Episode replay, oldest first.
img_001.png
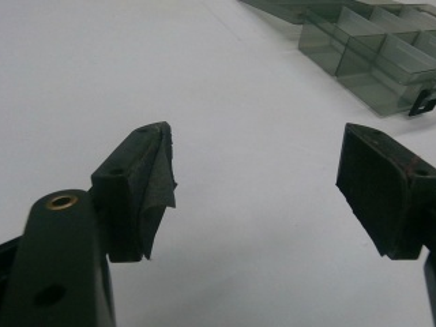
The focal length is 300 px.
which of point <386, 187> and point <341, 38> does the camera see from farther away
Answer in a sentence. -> The more distant is point <341, 38>.
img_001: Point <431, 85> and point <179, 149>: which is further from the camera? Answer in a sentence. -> That would be point <431, 85>.
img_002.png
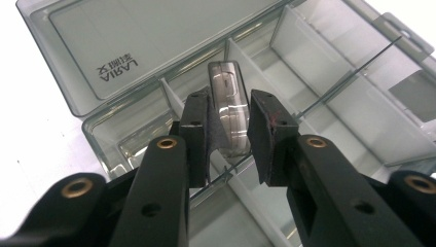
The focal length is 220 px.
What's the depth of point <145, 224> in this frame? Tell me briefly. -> Approximately 5.2 centimetres.
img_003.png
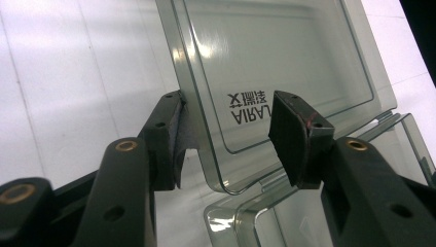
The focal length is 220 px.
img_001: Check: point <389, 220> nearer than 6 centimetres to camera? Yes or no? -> No
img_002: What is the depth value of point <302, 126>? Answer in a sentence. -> Point <302, 126> sits about 25.4 centimetres away.
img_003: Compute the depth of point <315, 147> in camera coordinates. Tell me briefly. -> About 8.2 centimetres.
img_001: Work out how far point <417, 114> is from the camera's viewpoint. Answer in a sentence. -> Its depth is about 34.2 centimetres.
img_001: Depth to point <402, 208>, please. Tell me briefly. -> Somewhere near 7.7 centimetres.
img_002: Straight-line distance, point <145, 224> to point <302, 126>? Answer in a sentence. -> It comes to 23.2 centimetres.
